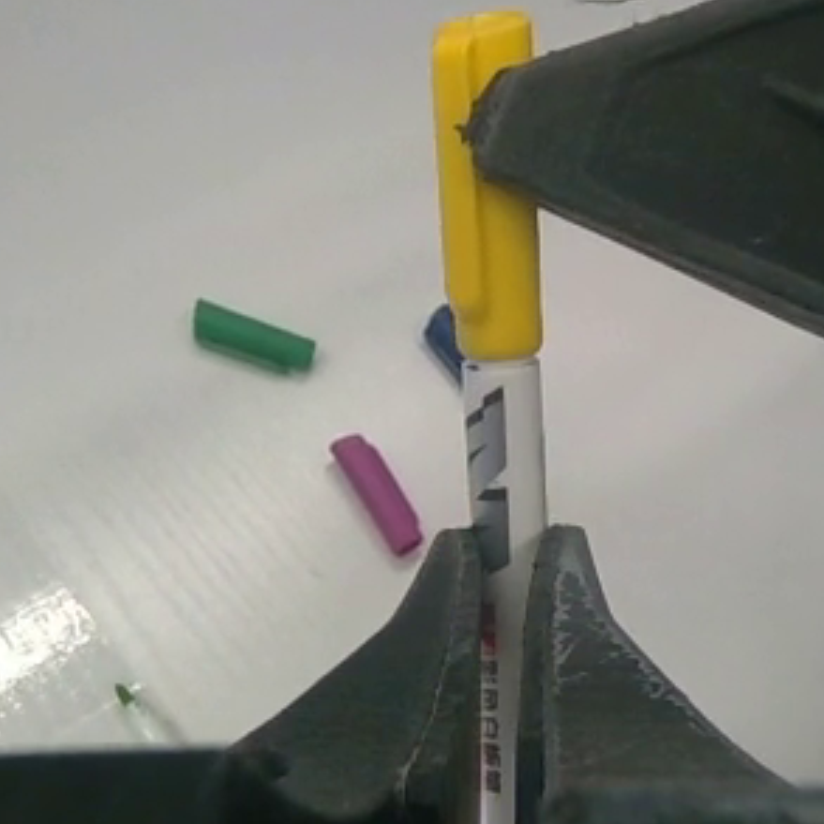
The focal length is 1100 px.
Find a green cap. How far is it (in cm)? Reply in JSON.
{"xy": [220, 330], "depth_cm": 36.1}
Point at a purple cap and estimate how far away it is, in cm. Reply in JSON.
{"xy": [367, 471], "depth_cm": 34.9}
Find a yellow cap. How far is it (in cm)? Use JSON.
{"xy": [490, 220], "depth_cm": 12.7}
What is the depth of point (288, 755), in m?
0.075
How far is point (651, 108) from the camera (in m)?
0.129
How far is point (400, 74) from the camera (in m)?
0.467
